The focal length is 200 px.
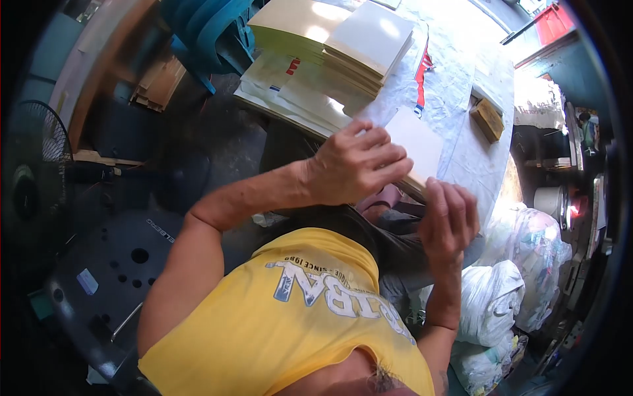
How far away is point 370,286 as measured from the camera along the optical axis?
34.5 cm

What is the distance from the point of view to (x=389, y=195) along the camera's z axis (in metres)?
0.76

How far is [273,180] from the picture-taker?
26.6 centimetres

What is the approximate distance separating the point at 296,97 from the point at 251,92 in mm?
87

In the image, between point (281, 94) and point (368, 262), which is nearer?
point (281, 94)

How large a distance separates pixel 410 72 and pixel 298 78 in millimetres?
223

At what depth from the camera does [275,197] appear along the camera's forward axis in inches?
10.49

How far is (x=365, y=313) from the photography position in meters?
0.22

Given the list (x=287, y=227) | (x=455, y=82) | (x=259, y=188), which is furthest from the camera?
(x=287, y=227)

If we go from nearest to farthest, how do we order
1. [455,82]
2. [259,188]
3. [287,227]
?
[259,188]
[455,82]
[287,227]

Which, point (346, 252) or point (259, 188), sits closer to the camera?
point (259, 188)

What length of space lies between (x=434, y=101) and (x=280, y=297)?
1.385ft

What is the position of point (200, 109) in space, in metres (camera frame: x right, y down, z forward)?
(-0.722, -0.547, 1.120)

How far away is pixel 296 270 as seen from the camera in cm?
26.2

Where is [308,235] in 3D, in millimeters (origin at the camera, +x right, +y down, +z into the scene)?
(-2, 92, 421)

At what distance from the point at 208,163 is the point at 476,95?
4.190 feet

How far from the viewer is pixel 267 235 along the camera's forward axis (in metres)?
0.52

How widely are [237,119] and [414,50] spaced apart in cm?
105.8

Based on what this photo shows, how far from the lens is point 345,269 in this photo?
31.2cm

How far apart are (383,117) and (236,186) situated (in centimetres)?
27.2

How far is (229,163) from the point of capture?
112.0 cm

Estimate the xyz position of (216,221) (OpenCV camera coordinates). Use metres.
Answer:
(-0.148, 0.047, 0.298)
